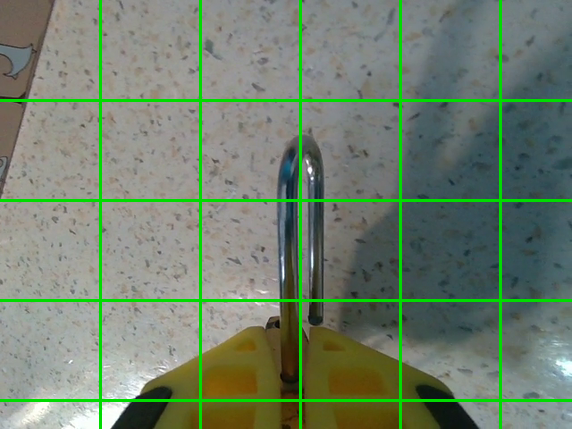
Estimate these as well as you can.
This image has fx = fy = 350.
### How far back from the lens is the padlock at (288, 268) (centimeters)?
7.4

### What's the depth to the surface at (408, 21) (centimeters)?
8.2

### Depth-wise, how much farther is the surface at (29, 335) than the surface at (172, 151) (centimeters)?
7.0

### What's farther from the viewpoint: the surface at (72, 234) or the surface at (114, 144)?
surface at (72, 234)

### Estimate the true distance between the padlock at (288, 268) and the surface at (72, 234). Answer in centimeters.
12.5

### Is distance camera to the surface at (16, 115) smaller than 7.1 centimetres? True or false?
False.

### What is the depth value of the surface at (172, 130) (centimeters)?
11.9

